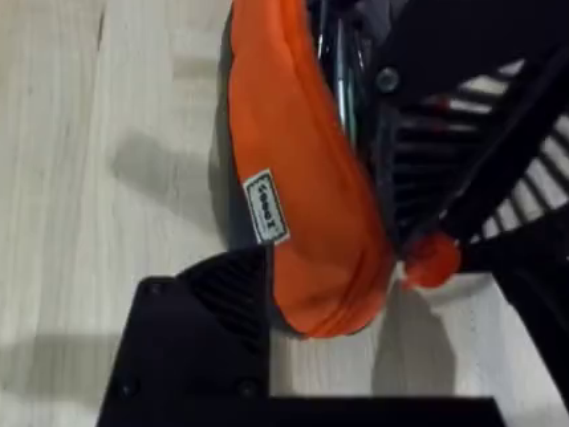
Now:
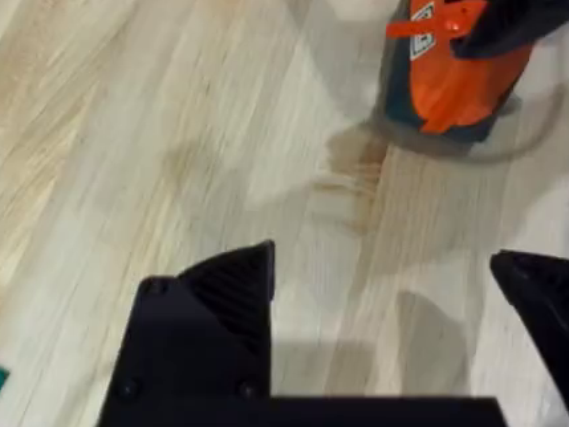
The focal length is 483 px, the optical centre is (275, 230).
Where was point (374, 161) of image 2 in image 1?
hidden
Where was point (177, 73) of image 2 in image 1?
out of view
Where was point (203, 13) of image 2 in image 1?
out of view
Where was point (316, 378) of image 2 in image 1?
out of view
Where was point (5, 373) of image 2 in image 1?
out of view
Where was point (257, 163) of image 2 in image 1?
[64, 402]
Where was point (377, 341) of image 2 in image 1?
out of view
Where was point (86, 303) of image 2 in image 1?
out of view
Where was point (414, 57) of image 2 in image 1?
[260, 231]
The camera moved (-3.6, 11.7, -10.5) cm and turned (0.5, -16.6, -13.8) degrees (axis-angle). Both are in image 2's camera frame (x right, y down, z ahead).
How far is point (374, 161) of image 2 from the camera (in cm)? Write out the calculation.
In image 1: hidden, so can't triangulate
Estimated depth ≈ 36.2 cm
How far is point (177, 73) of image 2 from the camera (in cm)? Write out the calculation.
In image 1: out of view, so can't triangulate
Estimated depth ≈ 38.1 cm
